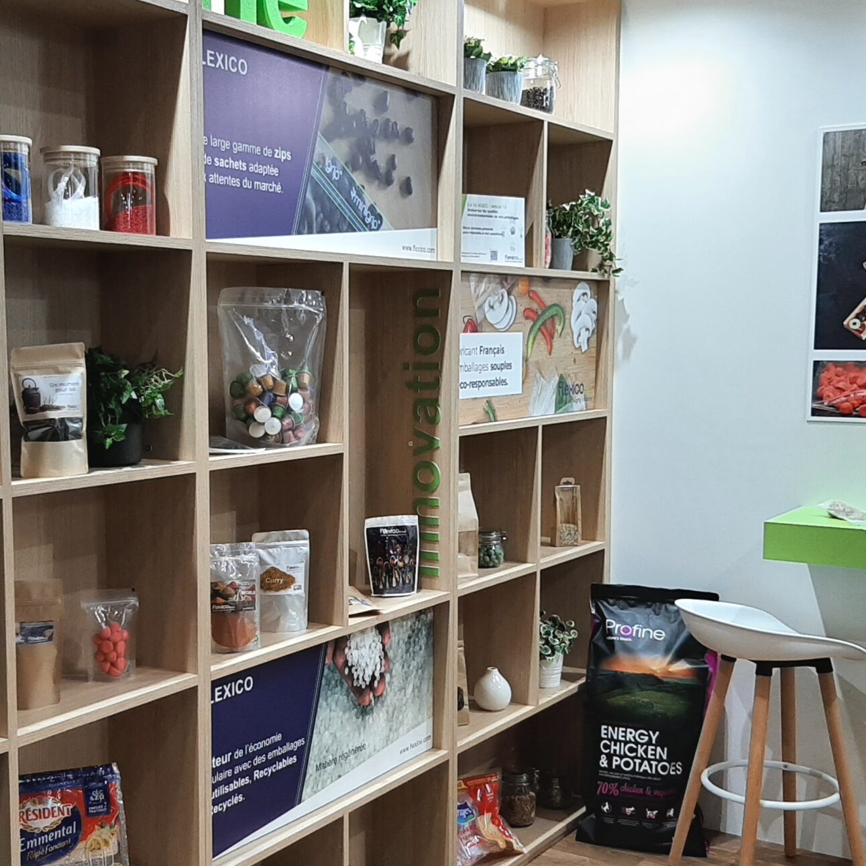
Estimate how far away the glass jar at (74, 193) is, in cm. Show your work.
Endpoints: (71, 145), (71, 227)
True size ≈ 14.6 cm
Size in the image = 227 - 145 = 82 px
Focal length ≈ 1290 px
Depth = focal length * true size / size in the image = 1290 * 14.6 / 82 = 229.7 cm
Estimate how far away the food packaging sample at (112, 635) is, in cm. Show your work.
Endpoints: (108, 589), (108, 681)
True size ≈ 17.9 cm
Size in the image = 681 - 589 = 92 px
Depth = focal length * true size / size in the image = 1290 * 17.9 / 92 = 251.0 cm
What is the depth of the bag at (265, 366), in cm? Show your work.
Endpoints: (269, 287), (269, 447)
True size ≈ 34.3 cm
Size in the image = 447 - 287 = 160 px
Depth = focal length * true size / size in the image = 1290 * 34.3 / 160 = 276.5 cm
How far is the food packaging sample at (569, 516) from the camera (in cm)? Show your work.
Endpoints: (569, 476), (568, 547)
True size ≈ 21.4 cm
Size in the image = sqrt((569 - 568)^2 + (547 - 476)^2) = 71 px
Depth = focal length * true size / size in the image = 1290 * 21.4 / 71 = 388.8 cm
